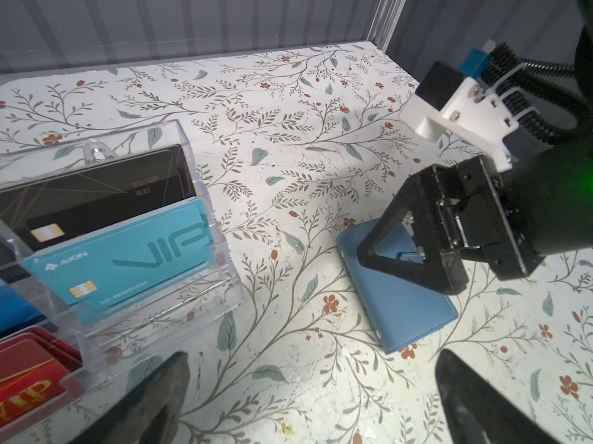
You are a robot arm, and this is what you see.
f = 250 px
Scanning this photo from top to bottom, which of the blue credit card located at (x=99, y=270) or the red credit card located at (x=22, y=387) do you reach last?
The red credit card.

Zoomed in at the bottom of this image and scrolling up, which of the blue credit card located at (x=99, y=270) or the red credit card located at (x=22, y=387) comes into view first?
The red credit card.

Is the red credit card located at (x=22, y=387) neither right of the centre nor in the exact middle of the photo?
Yes.

